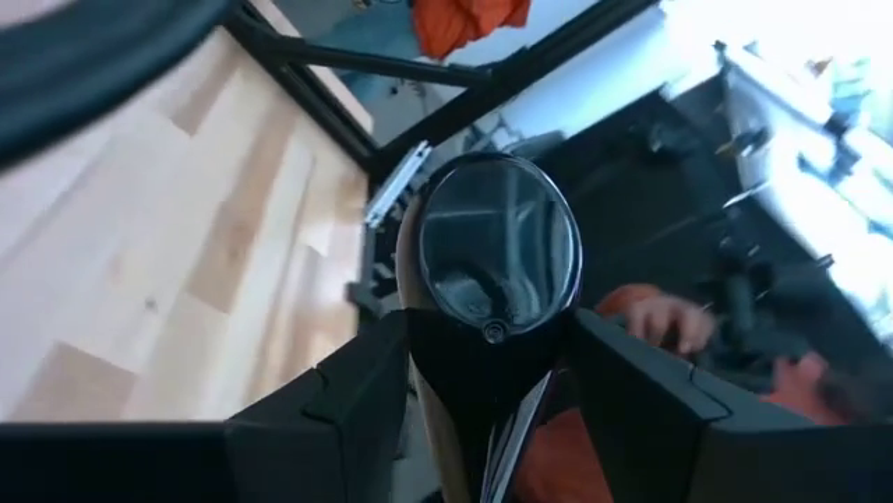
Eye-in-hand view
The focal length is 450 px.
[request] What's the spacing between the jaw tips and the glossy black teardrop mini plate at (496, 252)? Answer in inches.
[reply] Roughly 0.8 in.
